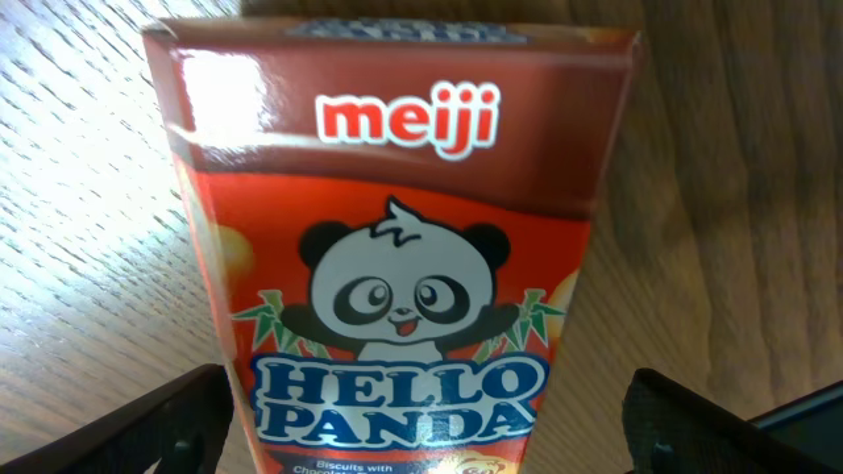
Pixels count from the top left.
Input: To center the brown biscuit-stick box located at (x=390, y=144) on the gripper's axis, what sideways and vertical motion is required, in cm? Roughly is fine.
Output: 0 centimeters left, then 6 centimeters up
